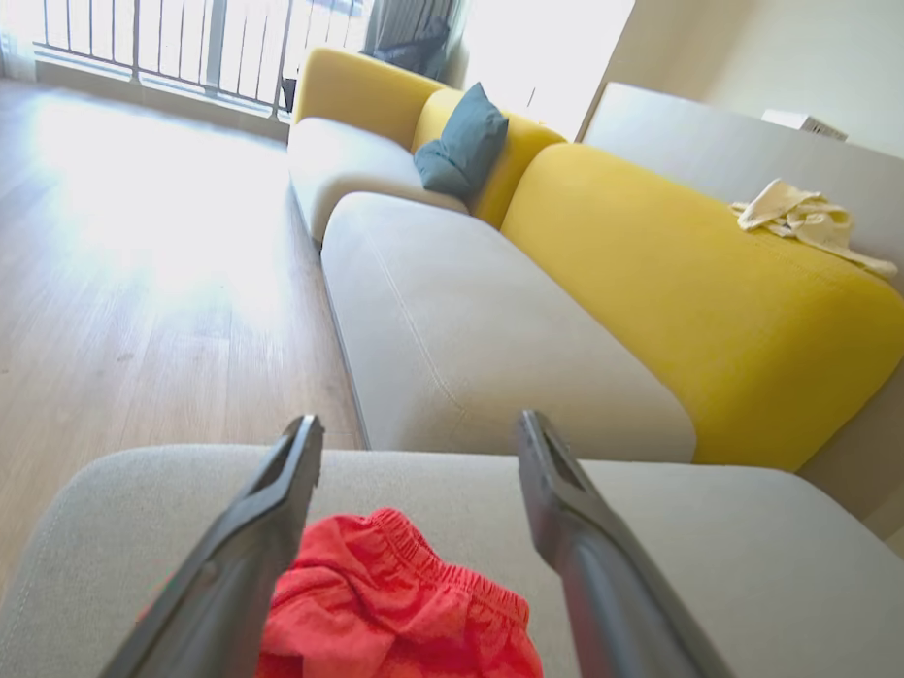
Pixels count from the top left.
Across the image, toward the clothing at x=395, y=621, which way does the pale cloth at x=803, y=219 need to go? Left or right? Left
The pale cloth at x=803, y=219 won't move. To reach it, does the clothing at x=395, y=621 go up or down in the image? Up
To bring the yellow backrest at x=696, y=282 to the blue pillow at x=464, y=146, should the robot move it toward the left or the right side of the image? Left
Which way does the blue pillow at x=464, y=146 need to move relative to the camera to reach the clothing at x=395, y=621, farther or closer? Closer
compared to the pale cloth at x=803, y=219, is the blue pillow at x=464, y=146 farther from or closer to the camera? Farther
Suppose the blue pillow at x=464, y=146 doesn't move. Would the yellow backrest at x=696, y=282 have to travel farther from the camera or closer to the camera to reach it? Farther
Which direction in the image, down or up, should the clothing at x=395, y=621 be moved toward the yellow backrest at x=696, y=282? Up
